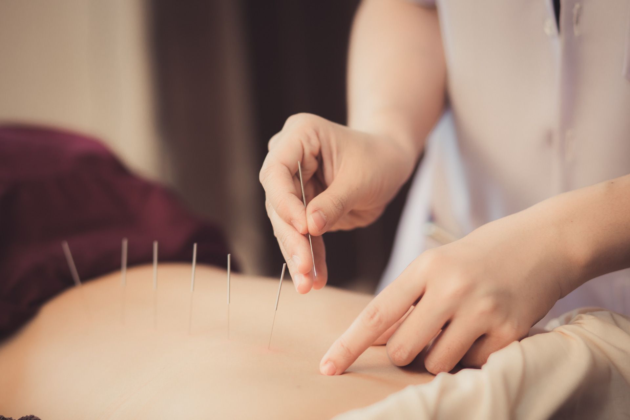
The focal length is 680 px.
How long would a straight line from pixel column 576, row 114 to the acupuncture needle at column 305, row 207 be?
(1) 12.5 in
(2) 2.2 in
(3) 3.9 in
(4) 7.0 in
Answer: 4
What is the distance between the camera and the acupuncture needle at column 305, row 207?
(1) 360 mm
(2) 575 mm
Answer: 1
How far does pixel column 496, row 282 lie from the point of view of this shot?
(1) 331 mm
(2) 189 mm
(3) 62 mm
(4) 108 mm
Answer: 1
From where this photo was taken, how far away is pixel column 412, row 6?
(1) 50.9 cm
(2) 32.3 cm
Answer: 1
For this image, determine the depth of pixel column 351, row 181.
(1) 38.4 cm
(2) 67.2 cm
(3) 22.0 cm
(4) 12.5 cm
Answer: 1
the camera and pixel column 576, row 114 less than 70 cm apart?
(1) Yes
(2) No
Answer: 1
